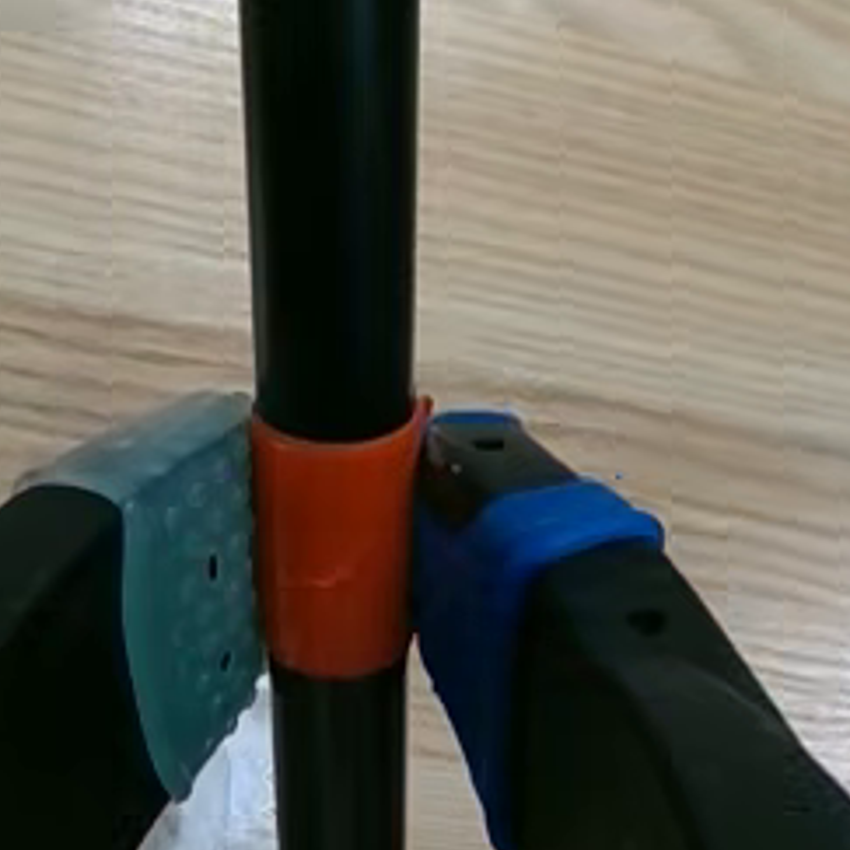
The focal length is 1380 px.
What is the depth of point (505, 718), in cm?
10.4
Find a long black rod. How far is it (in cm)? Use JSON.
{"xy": [327, 5], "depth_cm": 9.5}
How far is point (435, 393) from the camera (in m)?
0.289
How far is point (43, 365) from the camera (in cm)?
26.8
